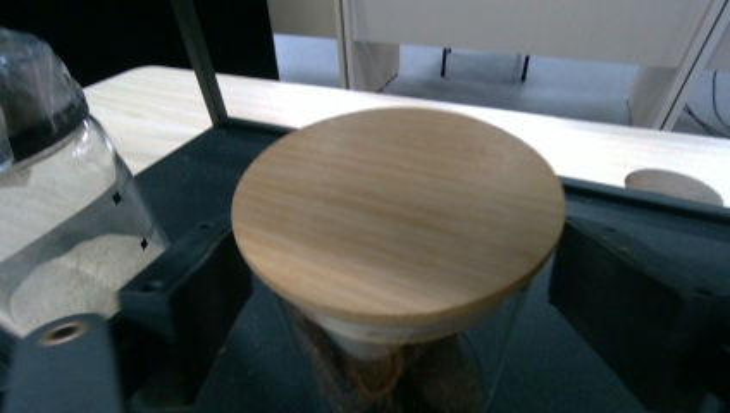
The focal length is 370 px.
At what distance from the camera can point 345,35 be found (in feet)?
4.984

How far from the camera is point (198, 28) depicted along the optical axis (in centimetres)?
25.5

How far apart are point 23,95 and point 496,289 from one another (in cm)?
11.9

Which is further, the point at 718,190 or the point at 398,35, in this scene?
the point at 398,35

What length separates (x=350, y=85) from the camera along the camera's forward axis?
5.505 ft

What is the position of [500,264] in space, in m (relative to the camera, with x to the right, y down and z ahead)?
(0.022, 0.009, 0.060)

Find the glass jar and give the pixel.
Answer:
(391, 258)

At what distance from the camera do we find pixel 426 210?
0.071m

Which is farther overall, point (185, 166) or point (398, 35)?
point (398, 35)

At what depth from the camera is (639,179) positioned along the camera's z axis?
0.787 feet

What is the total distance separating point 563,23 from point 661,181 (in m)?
1.237

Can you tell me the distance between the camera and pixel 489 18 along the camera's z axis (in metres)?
1.299

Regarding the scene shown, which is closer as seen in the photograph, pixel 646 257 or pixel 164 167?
pixel 646 257

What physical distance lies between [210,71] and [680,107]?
4.941ft

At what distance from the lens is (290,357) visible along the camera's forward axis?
14.5 cm

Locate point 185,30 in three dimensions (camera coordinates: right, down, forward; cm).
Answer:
(-12.1, -12.1, 25.1)

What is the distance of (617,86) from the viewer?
6.161 feet

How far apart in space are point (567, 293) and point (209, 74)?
0.893 ft
